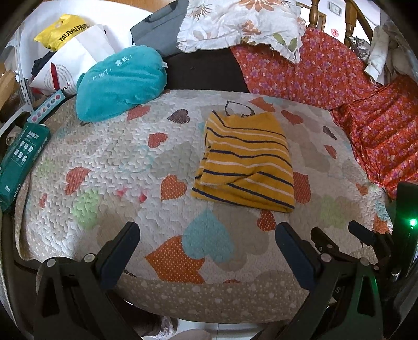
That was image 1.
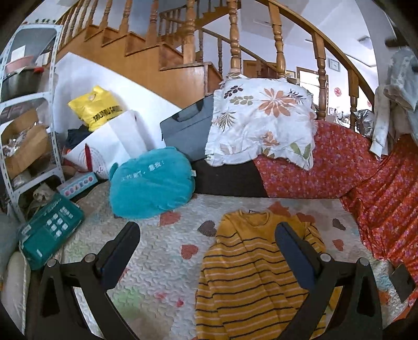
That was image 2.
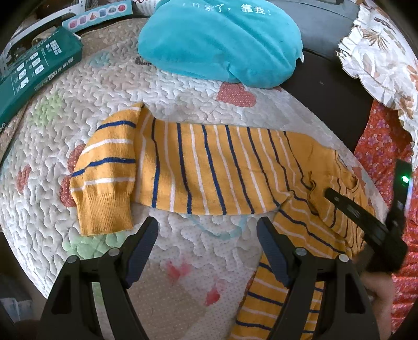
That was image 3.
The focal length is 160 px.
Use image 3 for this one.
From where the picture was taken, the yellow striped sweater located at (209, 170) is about 0.214 meters away.
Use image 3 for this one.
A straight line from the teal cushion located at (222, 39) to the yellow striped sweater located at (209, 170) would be 0.237 meters long.
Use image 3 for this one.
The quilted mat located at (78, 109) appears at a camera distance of 0.186 meters.
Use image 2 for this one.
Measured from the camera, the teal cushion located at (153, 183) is 0.583 meters away.
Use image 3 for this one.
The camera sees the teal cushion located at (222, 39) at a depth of 0.210 meters.
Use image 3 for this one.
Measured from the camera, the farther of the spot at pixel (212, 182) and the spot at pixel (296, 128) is the spot at pixel (296, 128).
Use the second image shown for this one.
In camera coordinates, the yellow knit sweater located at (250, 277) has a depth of 0.352 meters.
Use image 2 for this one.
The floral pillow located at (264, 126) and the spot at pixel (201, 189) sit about 0.399 meters from each other.
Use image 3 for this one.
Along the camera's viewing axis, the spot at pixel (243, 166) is 0.230 meters out.
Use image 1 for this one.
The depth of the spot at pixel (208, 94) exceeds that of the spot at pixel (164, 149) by 0.177 meters.
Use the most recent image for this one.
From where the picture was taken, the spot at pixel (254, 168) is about 0.232 meters away.
